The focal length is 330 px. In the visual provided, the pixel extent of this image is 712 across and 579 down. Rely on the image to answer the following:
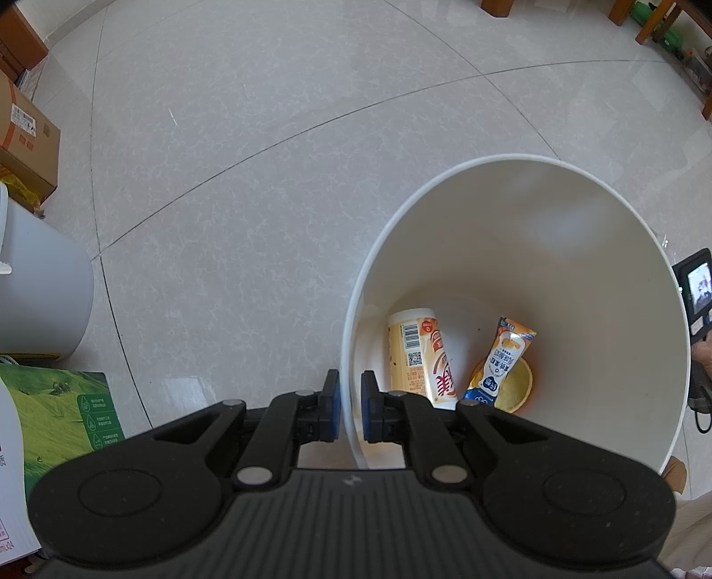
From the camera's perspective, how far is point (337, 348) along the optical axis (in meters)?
0.407

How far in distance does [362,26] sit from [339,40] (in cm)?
7.7

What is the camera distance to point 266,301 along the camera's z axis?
419 millimetres

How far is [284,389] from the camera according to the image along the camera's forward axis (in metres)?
0.396

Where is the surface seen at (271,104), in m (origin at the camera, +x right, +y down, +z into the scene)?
(-0.137, -0.324, 0.488)

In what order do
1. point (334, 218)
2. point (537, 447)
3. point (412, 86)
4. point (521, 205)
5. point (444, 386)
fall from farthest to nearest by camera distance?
point (412, 86), point (334, 218), point (444, 386), point (521, 205), point (537, 447)

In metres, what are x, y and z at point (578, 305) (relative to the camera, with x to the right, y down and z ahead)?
(0.189, 0.003, 0.248)

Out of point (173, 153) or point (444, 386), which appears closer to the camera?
point (444, 386)

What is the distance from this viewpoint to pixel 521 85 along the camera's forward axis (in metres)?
0.509

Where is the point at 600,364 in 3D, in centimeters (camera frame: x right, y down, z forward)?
(20.5, 5.2, 23.0)

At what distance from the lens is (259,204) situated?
0.447 m

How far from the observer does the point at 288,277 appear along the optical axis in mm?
425

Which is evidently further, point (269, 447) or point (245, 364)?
point (245, 364)

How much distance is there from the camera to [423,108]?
48.5 cm

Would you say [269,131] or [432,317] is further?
[269,131]

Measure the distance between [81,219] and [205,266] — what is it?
11.97 inches

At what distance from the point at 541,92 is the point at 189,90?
681 mm

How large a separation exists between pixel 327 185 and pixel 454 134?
0.218 metres

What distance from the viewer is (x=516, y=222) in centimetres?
21.7

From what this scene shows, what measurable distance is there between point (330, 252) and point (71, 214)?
0.504m

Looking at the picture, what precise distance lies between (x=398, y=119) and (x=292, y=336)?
360 mm

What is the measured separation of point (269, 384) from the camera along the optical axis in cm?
39.8

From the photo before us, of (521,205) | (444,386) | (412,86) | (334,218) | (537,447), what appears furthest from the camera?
(412,86)
